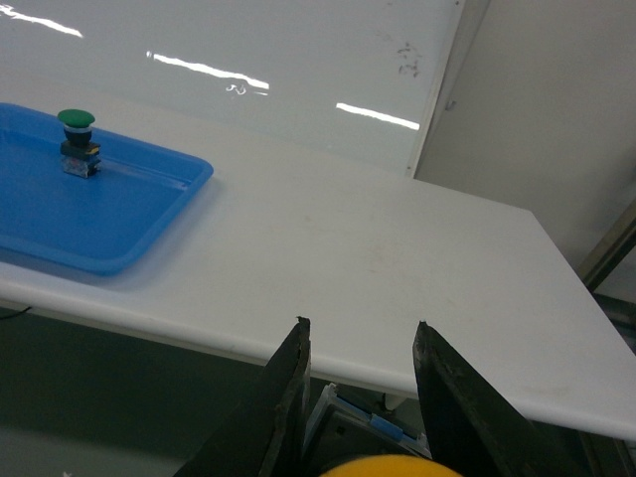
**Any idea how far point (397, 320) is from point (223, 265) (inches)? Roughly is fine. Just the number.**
8

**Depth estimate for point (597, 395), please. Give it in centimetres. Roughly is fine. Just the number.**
44

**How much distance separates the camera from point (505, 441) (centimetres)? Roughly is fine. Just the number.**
6

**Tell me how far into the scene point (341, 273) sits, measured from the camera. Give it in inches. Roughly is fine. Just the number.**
19

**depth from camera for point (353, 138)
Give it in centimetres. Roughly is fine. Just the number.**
78

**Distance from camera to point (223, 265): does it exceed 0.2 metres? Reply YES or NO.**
YES

